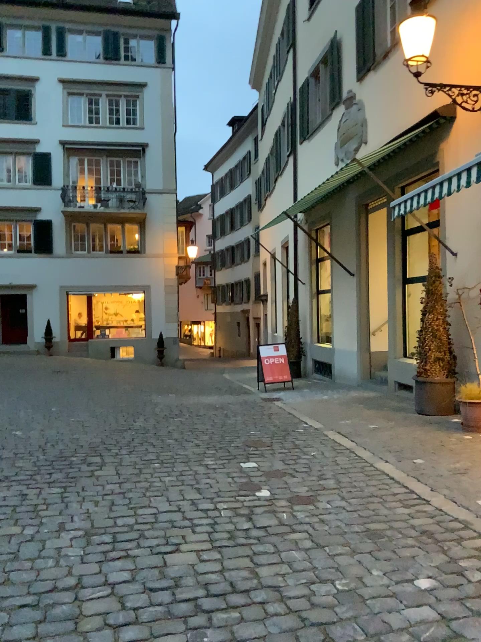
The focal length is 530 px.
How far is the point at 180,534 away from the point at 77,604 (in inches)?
35.2

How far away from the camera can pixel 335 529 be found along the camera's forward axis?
11.0 feet

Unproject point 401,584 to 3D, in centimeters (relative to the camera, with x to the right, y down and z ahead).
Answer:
(81, 135, 266)

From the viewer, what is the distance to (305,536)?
10.6 feet

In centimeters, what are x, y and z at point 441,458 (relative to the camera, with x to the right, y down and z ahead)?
(184, 132, 484)

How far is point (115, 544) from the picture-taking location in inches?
122

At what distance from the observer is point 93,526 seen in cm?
337

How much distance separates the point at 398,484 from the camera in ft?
13.9

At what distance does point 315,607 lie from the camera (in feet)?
8.07

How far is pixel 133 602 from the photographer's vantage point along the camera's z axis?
8.18 ft

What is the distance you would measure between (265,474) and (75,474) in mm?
1611

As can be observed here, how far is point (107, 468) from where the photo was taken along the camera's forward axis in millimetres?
4621

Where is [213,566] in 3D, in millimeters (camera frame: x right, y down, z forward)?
(-142, 1354, 2848)

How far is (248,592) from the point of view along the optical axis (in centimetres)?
260
